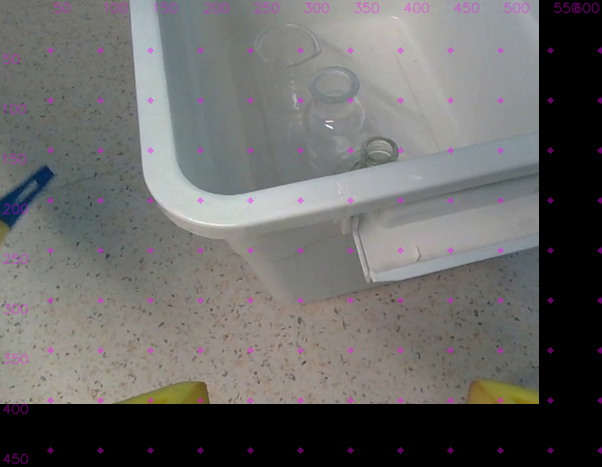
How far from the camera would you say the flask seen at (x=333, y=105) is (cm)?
It's roughly 30.4 cm from the lens.
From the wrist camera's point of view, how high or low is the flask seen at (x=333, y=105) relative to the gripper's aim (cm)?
Nudge it 2.0 cm up.
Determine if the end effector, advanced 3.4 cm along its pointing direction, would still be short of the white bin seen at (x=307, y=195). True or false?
true
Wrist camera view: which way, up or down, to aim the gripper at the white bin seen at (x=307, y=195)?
Nudge it up.
